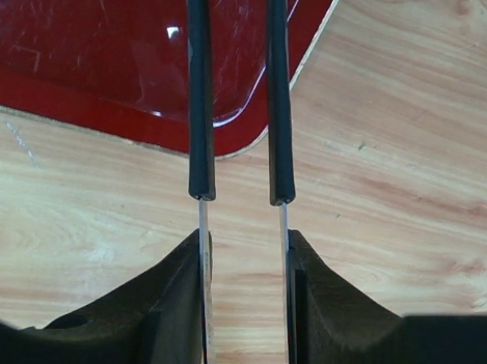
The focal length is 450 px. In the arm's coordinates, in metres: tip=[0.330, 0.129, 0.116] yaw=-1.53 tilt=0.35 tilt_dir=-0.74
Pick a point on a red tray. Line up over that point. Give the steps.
Red tray: pixel (28, 23)
Where the gripper would land: (207, 114)
Error right in the image ≈ -0.069 m
Error up in the image ≈ 0.051 m
Image right, in the arm's axes = (cos(yaw), sin(yaw)) = (cos(-1.53), sin(-1.53)) = (0.041, -0.999)
Image up, in the arm's axes = (-sin(yaw), cos(yaw)) = (0.999, 0.041)
Move = error right * image right + error up * image up = -0.069 * (0.041, -0.999) + 0.051 * (0.999, 0.041) = (0.048, 0.071) m
Target = tip + move = (0.330, 0.129) + (0.048, 0.071) = (0.378, 0.200) m
Length of the move = sqrt(0.048^2 + 0.071^2) = 0.086 m
Lined up already (within 0.02 m)? 0.086 >= 0.02, so no
